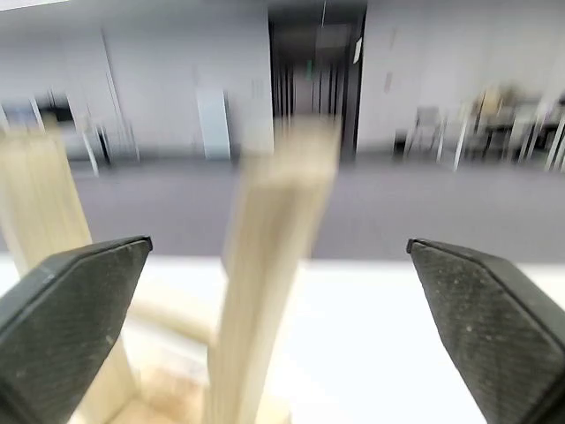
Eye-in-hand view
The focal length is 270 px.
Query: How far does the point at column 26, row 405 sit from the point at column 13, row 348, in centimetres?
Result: About 2.5 cm, straight-line.
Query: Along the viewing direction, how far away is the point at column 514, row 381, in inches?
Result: That's 3.9 in.
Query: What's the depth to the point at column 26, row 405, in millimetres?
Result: It's roughly 101 mm from the lens.
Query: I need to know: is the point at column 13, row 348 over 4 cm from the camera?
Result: Yes
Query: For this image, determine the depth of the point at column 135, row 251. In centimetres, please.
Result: It's roughly 9.4 cm from the lens.
